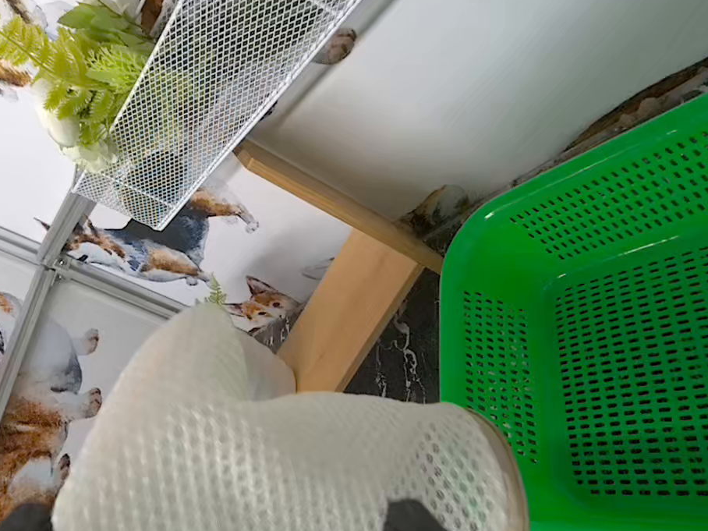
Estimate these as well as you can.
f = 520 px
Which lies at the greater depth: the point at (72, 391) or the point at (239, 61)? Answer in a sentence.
It would be the point at (72, 391).
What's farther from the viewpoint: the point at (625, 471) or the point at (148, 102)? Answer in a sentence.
I'd go with the point at (625, 471).
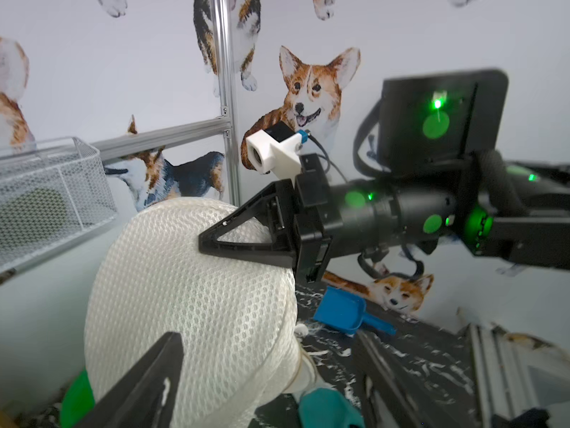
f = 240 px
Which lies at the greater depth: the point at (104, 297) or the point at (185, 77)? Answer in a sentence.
It would be the point at (185, 77).
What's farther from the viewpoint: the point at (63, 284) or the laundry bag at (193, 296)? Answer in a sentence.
I'd go with the point at (63, 284).
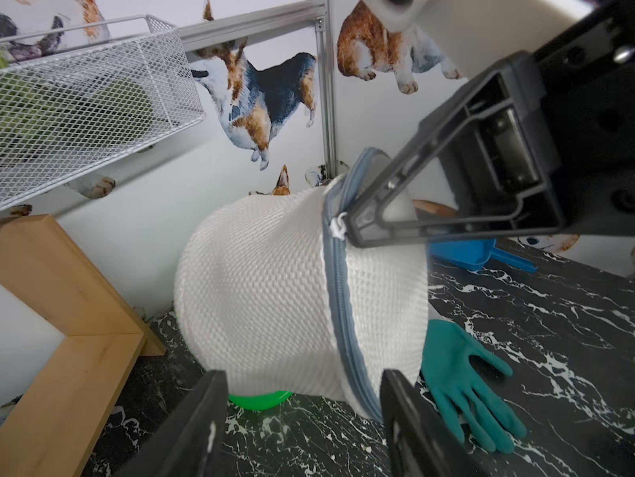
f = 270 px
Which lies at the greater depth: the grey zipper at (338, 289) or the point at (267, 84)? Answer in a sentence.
It would be the point at (267, 84).
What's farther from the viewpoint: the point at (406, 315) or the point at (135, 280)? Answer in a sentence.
I'd go with the point at (135, 280).
